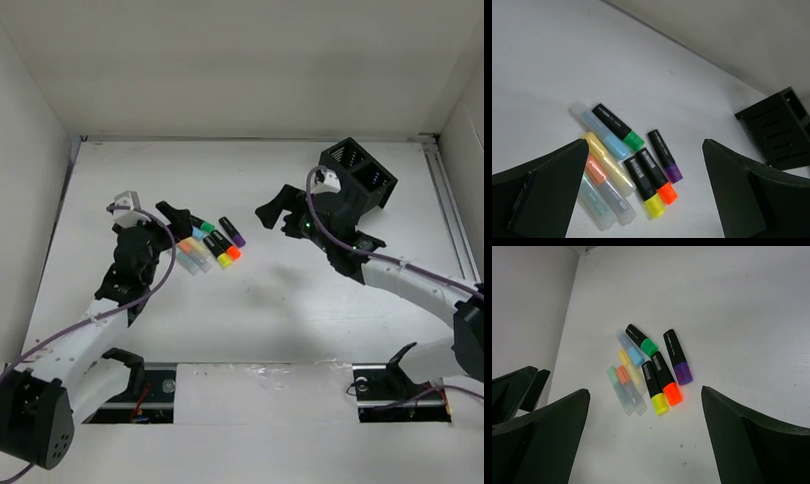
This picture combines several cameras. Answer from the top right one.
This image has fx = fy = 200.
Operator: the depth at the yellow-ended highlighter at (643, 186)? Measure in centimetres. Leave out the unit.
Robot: 31.3
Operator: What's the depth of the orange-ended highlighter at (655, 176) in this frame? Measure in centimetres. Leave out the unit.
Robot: 32.9
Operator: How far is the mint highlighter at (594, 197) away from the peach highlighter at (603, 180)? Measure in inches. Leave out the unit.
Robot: 1.0
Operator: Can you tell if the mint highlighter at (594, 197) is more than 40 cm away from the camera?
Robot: No.
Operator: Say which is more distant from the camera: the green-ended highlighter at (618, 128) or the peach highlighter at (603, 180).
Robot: green-ended highlighter
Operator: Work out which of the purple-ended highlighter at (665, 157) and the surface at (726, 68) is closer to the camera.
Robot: purple-ended highlighter at (665, 157)
